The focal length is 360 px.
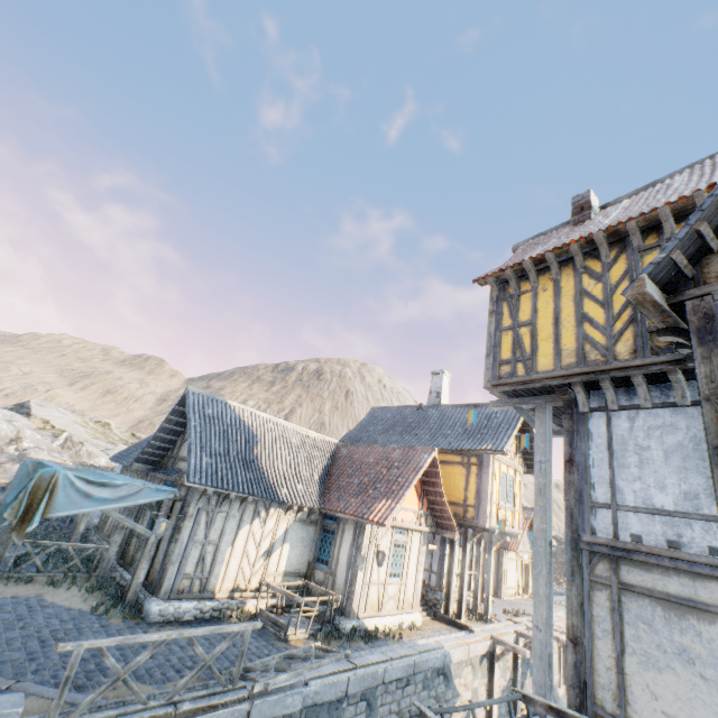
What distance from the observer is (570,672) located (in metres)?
6.10

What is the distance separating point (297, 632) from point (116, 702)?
5.37m

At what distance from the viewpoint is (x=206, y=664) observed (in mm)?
6457

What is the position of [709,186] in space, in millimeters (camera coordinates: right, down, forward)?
(6039, -2966, 6184)

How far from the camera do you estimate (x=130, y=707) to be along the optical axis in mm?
5609

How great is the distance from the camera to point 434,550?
16.5 m

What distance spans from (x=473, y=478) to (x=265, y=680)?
448 inches

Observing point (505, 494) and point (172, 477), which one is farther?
point (505, 494)

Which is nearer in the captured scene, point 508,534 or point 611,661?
point 611,661

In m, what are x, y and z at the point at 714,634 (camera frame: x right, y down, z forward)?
(4.89, 3.79, 4.94)

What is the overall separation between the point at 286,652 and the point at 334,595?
11.2ft

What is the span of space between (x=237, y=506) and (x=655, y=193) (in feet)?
46.9

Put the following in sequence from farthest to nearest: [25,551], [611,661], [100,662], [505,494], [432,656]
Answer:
[505,494]
[25,551]
[432,656]
[100,662]
[611,661]

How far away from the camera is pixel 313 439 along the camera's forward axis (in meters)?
16.5

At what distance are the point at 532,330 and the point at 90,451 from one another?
26652mm

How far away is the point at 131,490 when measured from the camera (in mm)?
9867

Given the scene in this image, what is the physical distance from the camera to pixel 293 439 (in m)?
15.4

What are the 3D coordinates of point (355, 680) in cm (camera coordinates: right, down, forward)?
(-9, 776, 866)

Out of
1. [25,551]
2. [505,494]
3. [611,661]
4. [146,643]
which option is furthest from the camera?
[505,494]

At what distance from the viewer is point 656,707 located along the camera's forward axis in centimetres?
509

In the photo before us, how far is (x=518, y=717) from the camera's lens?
5418 millimetres

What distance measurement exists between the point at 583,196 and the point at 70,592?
1825 cm

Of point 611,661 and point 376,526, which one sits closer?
point 611,661
